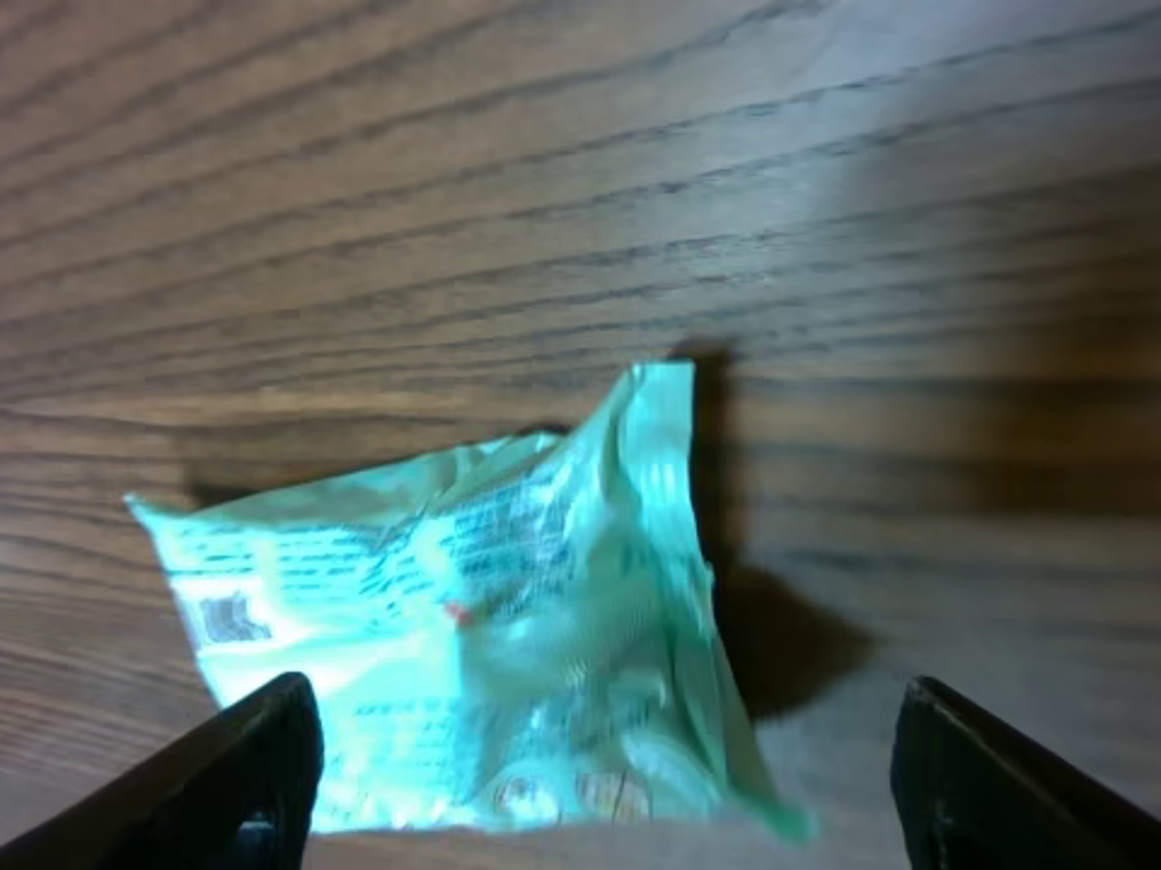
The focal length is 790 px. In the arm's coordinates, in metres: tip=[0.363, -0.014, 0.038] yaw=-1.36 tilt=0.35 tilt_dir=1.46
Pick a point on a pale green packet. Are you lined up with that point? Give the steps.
Pale green packet: at (472, 581)
Where the gripper would land: (664, 603)
Offset right in the picture ≈ -0.031 m
Offset up in the picture ≈ 0.000 m
Picture right, in the arm's axes = (cos(yaw), sin(yaw)) = (cos(-1.36), sin(-1.36)) = (0.209, -0.978)
Picture up, in the arm's axes = (-sin(yaw), cos(yaw)) = (0.978, 0.209)
Move = offset right × picture right + offset up × picture up = -0.031 × (0.209, -0.978) + 0.000 × (0.978, 0.209) = (-0.006, 0.030) m
New position = tip + move = (0.363, -0.014) + (-0.006, 0.030) = (0.357, 0.016) m
Length of the move = √((-0.006)² + 0.030²) = 0.031 m
Lined up (within 0.02 m)? 0.031 ≥ 0.02, so no
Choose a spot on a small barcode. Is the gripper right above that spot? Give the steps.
Small barcode: at (226, 624)
Where the gripper would land: (664, 603)
Offset right in the picture ≈ -0.084 m
Offset up in the picture ≈ -0.019 m
Picture right, in the arm's axes = (cos(yaw), sin(yaw)) = (cos(-1.36), sin(-1.36)) = (0.209, -0.978)
Picture up, in the arm's axes = (-sin(yaw), cos(yaw)) = (0.978, 0.209)
Move = offset right × picture right + offset up × picture up = -0.084 × (0.209, -0.978) + (-0.019) × (0.978, 0.209) = (-0.036, 0.078) m
New position = tip + move = (0.363, -0.014) + (-0.036, 0.078) = (0.327, 0.064) m
Length of the move = √((-0.036)² + 0.078²) = 0.086 m
Lined up (within 0.02 m)? 0.086 ≥ 0.02, so no
